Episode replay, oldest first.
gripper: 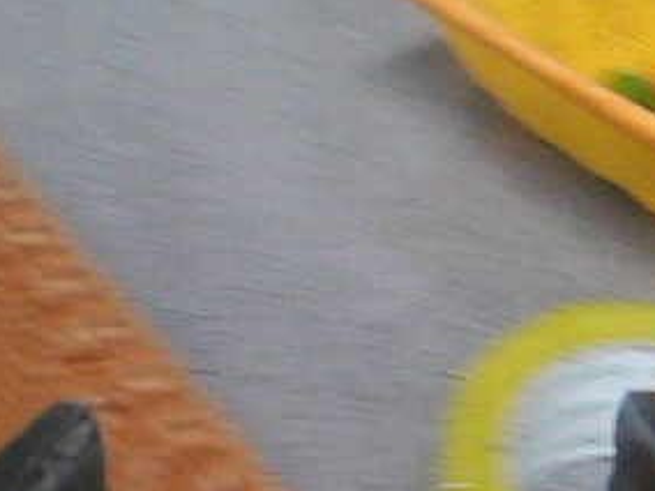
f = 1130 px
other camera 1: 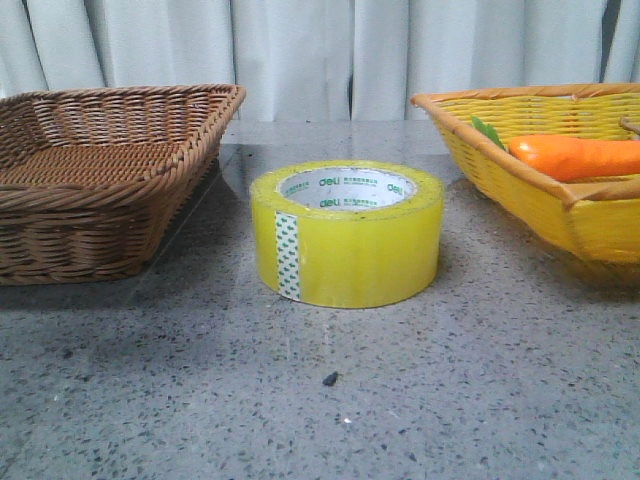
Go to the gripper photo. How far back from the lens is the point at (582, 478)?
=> 33.4cm
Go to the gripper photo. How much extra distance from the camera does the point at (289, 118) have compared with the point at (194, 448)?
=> 20.6cm
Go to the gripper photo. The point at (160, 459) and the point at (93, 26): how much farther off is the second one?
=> 25.1cm
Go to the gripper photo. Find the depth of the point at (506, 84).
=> 41.4cm
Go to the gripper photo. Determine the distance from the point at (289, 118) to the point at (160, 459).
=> 22.5cm
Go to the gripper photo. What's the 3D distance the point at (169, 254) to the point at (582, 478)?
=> 16.0cm
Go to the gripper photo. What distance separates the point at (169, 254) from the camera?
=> 40.1cm
